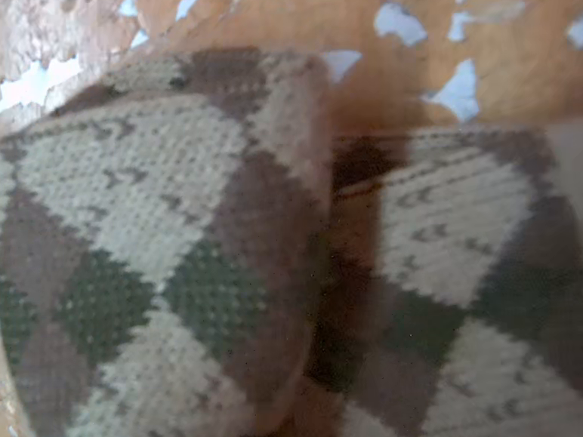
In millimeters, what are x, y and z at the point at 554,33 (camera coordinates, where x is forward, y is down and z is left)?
(101, -30, -41)

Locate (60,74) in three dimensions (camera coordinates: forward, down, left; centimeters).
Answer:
(10.1, -2.9, 4.9)

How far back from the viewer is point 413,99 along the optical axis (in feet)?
0.338

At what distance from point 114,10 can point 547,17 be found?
0.076m

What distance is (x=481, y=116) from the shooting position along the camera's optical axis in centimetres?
10.4

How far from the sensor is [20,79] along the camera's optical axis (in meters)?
0.101

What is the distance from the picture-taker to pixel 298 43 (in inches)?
3.95

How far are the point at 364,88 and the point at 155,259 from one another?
0.186 ft

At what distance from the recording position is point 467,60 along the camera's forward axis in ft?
0.334

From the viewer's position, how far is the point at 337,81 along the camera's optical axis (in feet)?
0.335

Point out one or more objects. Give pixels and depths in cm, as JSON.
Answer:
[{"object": "argyle sock", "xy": [143, 286], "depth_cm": 6.2}]

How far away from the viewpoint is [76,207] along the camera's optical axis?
0.061m

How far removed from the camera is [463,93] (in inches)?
4.06
